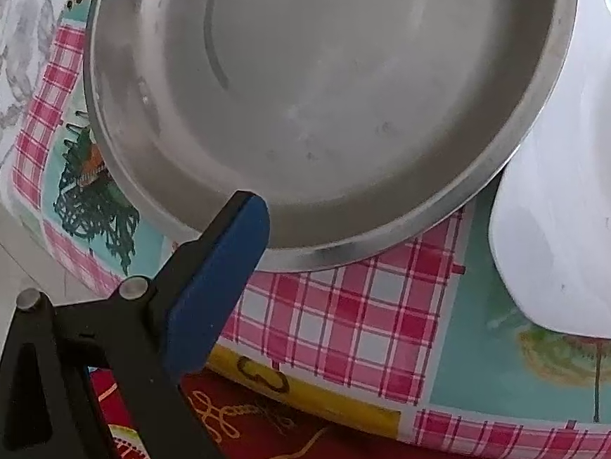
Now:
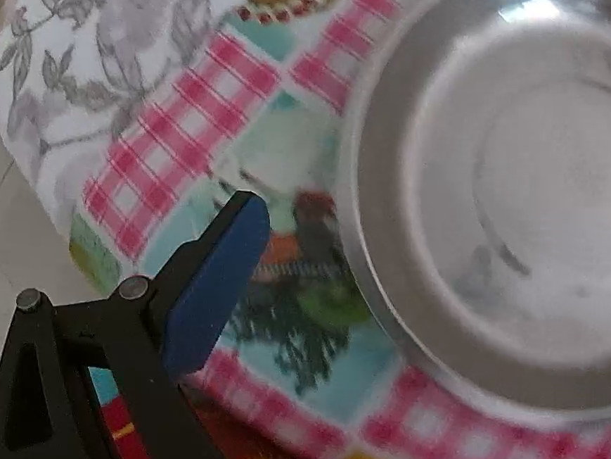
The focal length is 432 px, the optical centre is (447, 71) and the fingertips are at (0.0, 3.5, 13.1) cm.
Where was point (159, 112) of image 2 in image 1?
[37, 100]
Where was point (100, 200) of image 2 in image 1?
[19, 179]
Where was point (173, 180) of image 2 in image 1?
[46, 139]
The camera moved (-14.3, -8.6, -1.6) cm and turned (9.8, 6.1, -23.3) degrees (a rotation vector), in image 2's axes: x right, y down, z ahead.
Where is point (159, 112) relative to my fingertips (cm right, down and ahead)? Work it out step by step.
Same point in image 1: (37, 100)
Lens distortion: too large to triangulate
Estimated depth ≈ 18.1 cm
Right of the camera ≈ -14.5 cm
Down from the camera ≈ 2.1 cm
Offset = (right, down, depth) - fingertips = (-14.5, 2.1, 18.1) - (0.0, 3.5, 13.1) = (-14.5, -1.4, 5.0) cm
If I closed now, would that point be between the fingertips? no
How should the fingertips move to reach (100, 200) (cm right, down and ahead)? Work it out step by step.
Same point in image 1: (19, 179)
Lens distortion: too large to triangulate
Estimated depth ≈ 15.1 cm
Right of the camera ≈ -16.8 cm
Down from the camera ≈ 6.2 cm
Offset = (right, down, depth) - fingertips = (-16.8, 6.2, 15.1) - (0.0, 3.5, 13.1) = (-16.8, 2.7, 2.0) cm
If I closed now, would that point be between the fingertips? no
